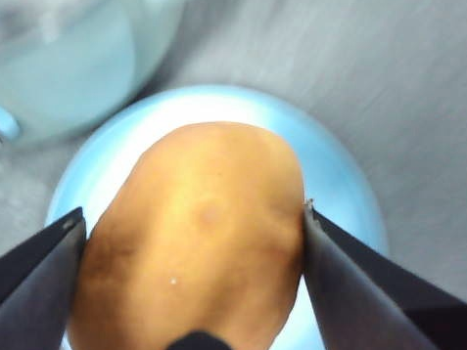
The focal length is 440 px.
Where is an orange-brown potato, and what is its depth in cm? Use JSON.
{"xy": [194, 248], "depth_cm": 9.8}
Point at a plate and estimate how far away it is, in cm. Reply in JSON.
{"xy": [96, 174], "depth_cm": 28.4}
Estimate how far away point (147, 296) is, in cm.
9.4
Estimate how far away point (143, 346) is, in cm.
9.2
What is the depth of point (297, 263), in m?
0.12
